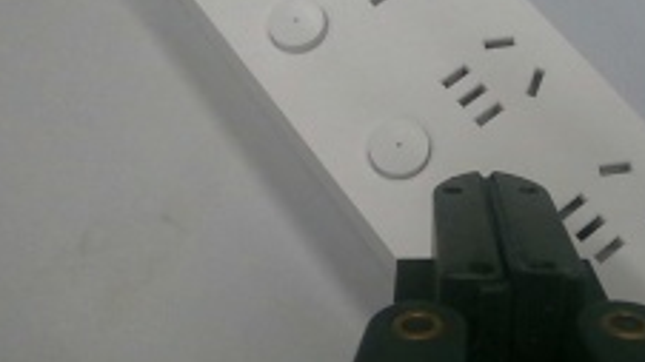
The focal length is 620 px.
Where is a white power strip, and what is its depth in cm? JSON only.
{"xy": [426, 84], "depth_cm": 15.2}
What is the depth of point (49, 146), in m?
0.179
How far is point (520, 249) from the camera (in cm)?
7.9
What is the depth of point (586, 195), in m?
0.143
